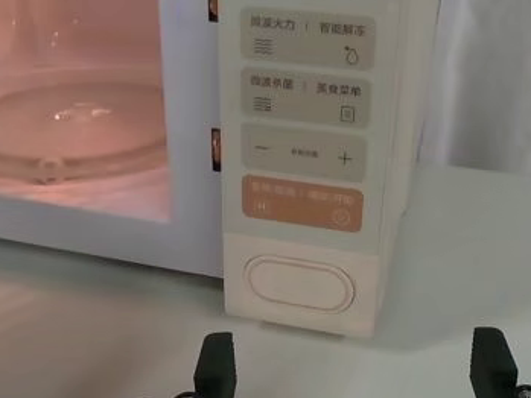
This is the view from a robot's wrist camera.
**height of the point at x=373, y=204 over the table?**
approximately 3.7 in

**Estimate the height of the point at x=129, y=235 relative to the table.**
approximately 1.4 in

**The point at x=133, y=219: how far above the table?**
approximately 1.8 in

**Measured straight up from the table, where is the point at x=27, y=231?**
approximately 0.9 in

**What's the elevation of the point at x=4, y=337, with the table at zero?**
approximately 0.0 in

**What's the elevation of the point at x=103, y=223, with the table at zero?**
approximately 1.5 in

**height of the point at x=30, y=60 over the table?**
approximately 2.1 in

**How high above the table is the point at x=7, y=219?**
approximately 1.1 in

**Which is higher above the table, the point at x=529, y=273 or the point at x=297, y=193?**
the point at x=297, y=193

